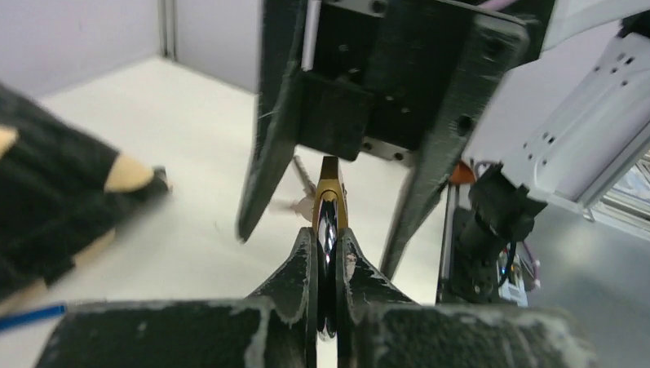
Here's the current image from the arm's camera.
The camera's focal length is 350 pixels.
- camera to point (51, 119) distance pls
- 358 mm.
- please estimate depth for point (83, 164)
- 359 mm.
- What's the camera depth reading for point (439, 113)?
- 155 mm.
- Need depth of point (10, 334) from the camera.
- 323 mm.
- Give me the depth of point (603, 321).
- 498 mm.
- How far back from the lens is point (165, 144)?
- 577 mm.
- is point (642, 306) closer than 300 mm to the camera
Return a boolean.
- False
